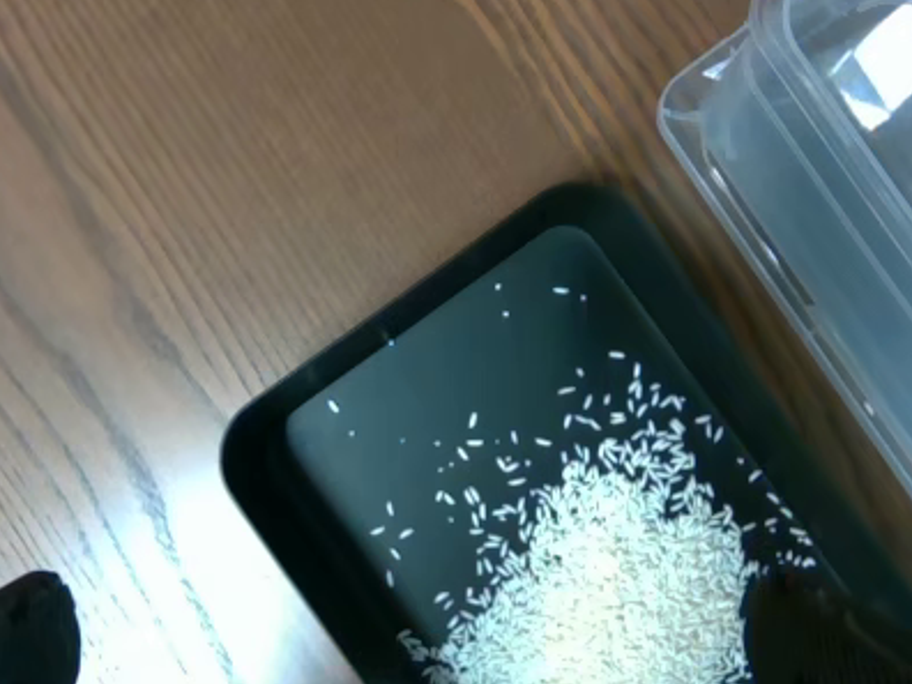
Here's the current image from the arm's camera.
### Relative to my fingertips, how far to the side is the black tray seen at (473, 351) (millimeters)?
30 to the right

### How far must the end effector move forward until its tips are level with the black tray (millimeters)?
217

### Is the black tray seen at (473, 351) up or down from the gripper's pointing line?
down

